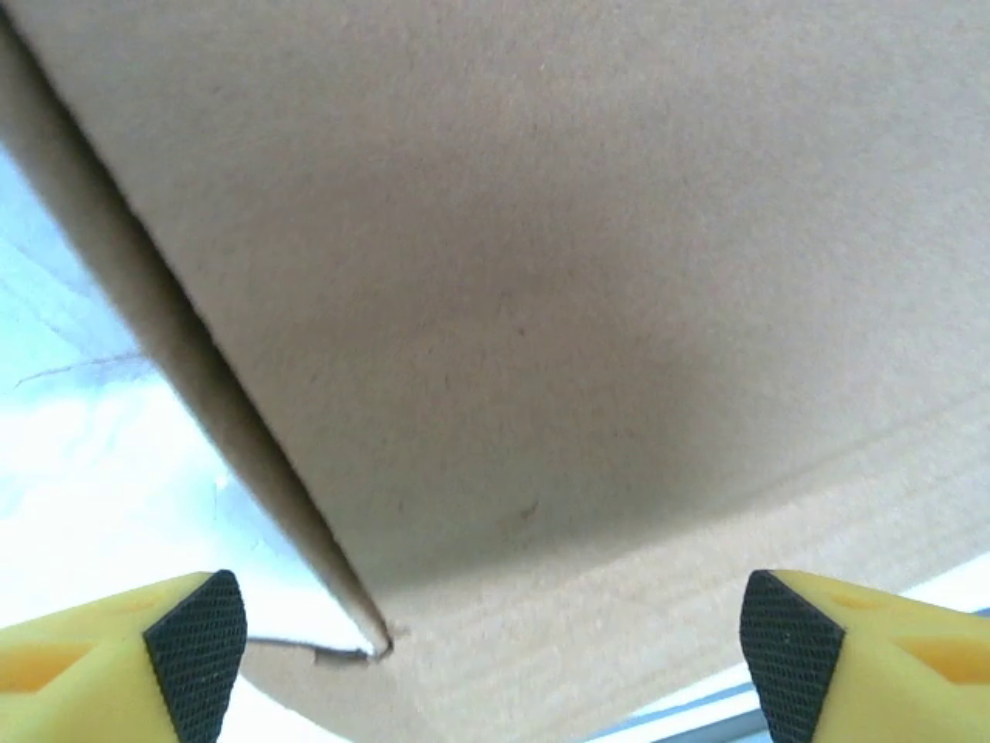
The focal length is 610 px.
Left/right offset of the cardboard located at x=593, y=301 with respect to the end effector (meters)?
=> 0.025 metres right
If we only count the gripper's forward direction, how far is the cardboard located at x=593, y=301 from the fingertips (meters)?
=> 0.068 metres
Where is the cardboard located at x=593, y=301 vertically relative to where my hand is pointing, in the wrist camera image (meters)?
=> 0.025 metres up
